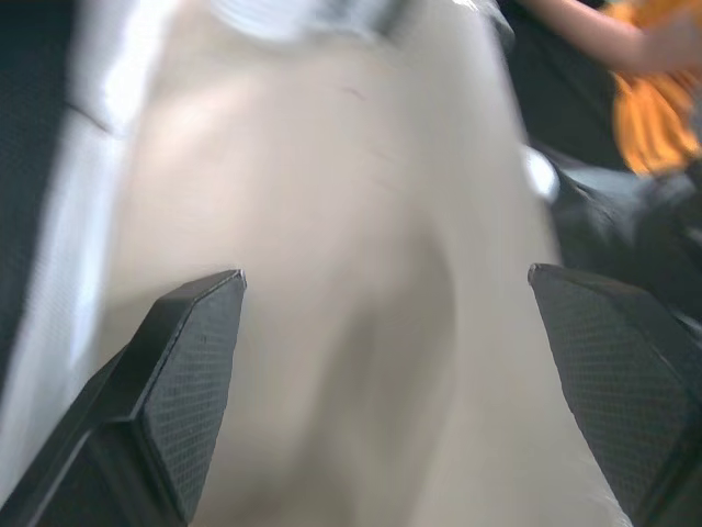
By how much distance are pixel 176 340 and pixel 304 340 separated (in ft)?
0.12

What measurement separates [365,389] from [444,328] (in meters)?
0.03

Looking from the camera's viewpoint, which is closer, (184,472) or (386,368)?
(184,472)

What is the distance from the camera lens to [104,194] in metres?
0.08

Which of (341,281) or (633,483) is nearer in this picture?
(633,483)

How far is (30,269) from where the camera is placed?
2.81 inches

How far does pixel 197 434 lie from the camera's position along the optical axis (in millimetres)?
72

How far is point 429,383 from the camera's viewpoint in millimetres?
109

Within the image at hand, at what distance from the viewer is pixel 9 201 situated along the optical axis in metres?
0.07

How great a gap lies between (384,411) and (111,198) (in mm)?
75

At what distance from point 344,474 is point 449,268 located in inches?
2.46

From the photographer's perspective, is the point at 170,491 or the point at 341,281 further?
the point at 341,281

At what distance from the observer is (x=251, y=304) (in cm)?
10.0

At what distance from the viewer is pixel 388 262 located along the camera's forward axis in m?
0.12

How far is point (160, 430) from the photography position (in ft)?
0.20

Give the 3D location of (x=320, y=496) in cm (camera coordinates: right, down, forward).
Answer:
(-0.7, 5.1, 9.3)

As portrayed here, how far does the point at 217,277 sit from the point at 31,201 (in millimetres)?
35

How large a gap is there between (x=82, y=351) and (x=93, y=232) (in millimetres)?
22

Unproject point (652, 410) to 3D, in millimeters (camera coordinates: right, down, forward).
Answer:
(44, 22, 62)

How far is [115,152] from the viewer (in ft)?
0.29

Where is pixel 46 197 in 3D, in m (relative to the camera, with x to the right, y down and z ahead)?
(-0.058, -0.012, 0.081)
